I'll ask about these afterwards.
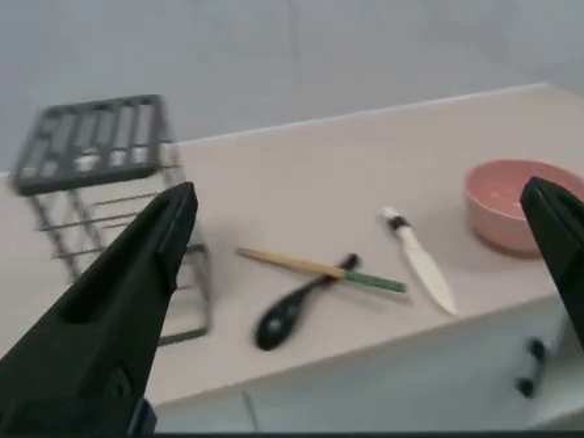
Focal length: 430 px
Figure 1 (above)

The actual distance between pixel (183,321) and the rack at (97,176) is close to 19.0 cm.
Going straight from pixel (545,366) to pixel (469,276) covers 20.2 cm.
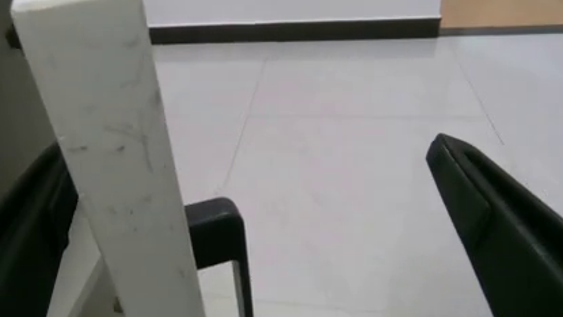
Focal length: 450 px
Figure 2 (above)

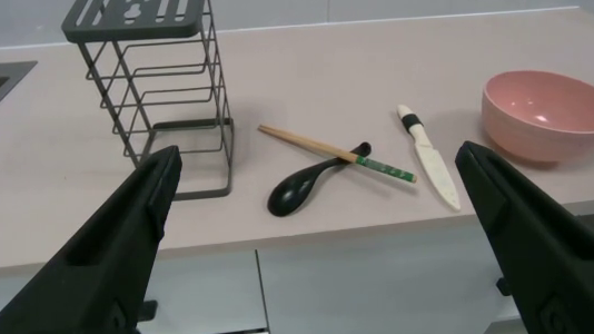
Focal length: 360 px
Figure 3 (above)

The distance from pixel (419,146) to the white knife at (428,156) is 2.2 cm.
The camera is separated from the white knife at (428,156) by 46.0 cm.
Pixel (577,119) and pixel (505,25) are 45.4 cm apart.
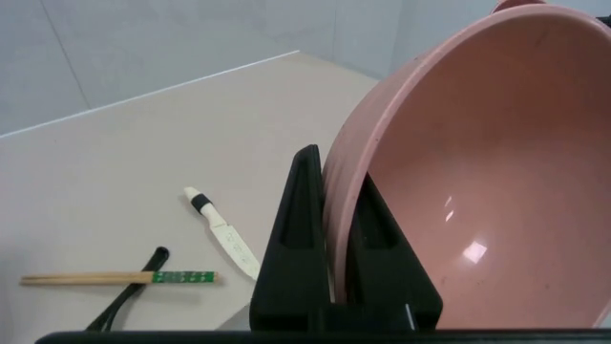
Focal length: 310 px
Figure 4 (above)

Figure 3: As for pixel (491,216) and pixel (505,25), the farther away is pixel (505,25).
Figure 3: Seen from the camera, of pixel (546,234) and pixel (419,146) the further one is pixel (419,146).
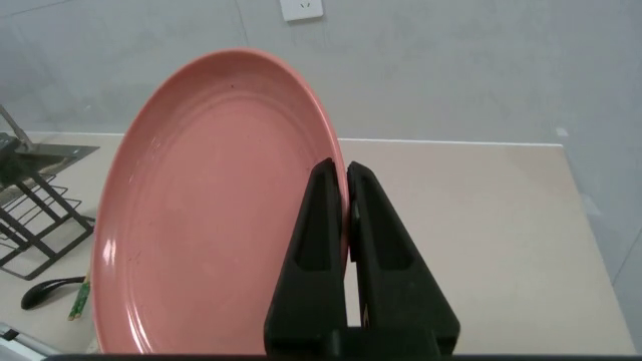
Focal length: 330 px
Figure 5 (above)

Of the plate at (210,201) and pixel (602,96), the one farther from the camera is pixel (602,96).
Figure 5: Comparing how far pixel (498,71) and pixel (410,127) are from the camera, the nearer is pixel (498,71).
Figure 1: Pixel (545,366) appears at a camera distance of 54.8 cm.
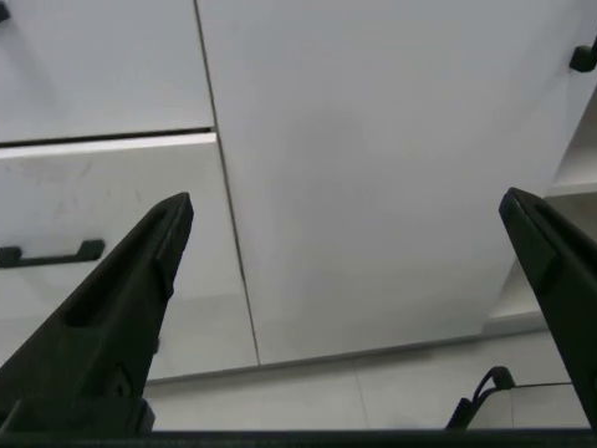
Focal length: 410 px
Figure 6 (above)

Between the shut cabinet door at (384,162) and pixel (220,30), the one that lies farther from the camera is the shut cabinet door at (384,162).
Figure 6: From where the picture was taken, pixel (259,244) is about 50.4 cm away.
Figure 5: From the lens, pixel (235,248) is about 15.4 cm away.
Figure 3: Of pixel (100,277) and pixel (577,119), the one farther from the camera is pixel (577,119).
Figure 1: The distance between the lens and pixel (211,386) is 40.5 cm.
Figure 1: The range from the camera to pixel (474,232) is 54.7 cm.
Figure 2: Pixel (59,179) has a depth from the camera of 10.3 cm.
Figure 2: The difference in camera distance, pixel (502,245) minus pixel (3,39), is -30.9 cm.
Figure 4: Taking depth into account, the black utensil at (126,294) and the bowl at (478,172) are 37.0 cm apart.
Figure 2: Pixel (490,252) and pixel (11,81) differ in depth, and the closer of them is pixel (490,252).
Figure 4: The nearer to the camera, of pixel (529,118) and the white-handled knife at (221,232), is pixel (529,118).
